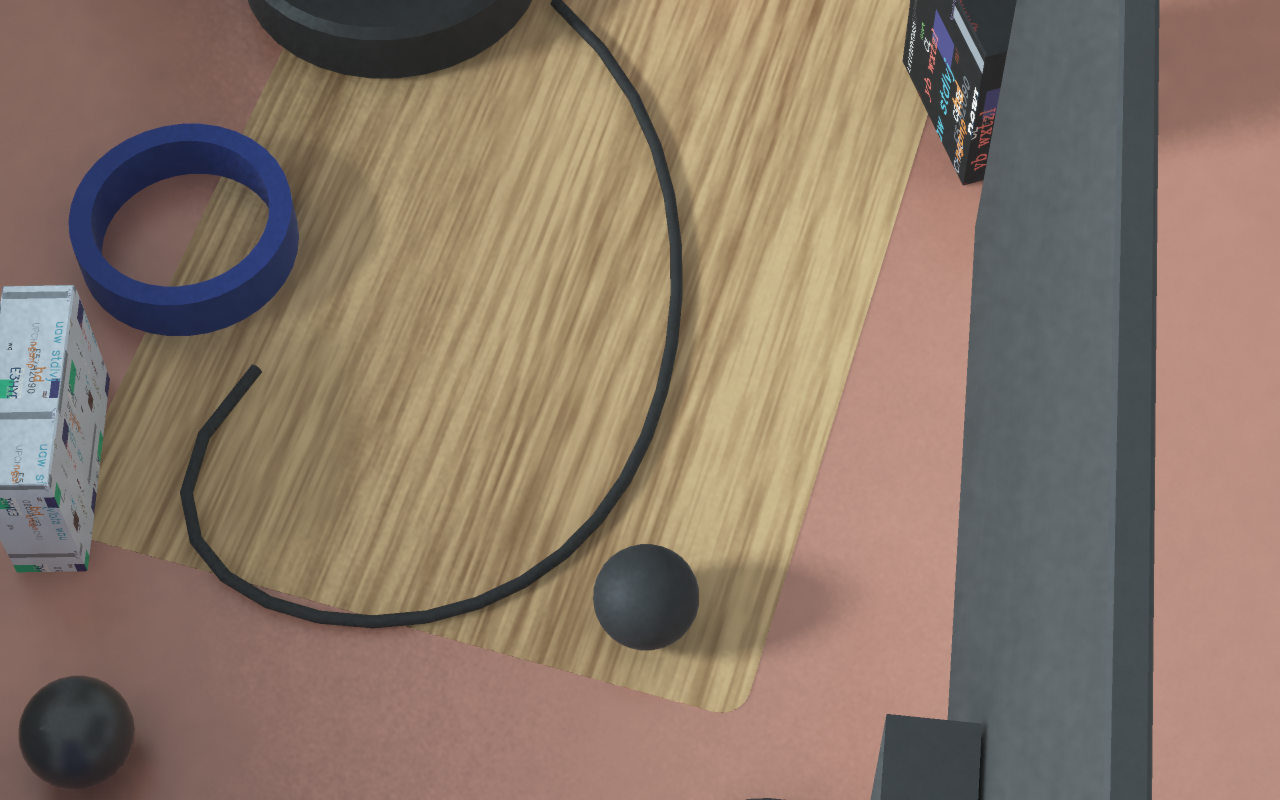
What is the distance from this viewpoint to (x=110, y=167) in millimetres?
1054

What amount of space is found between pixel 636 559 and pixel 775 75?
0.907 feet

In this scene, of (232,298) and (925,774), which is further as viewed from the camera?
(232,298)

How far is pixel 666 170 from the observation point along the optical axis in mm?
1073

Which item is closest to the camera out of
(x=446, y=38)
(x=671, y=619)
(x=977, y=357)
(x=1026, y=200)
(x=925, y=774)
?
(x=925, y=774)

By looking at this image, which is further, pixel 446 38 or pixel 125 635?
pixel 446 38

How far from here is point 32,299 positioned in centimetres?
96.1

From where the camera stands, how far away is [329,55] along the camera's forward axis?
109.5 centimetres

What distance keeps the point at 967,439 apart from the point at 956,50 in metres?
0.260

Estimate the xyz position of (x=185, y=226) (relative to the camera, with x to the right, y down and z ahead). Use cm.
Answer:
(-19.8, -7.6, 106.7)

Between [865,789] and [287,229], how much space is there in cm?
34.0

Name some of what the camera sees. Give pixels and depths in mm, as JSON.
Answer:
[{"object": "box", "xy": [49, 427], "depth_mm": 931}, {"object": "ball", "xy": [646, 597], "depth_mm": 928}]

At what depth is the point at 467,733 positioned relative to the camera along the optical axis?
942 mm

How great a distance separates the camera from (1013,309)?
683 mm

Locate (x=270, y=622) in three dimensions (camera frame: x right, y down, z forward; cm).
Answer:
(-14.6, 8.8, 96.8)

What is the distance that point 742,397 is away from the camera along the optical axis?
101.9cm

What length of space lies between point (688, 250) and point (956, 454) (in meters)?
0.149

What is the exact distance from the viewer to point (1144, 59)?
1.578 feet
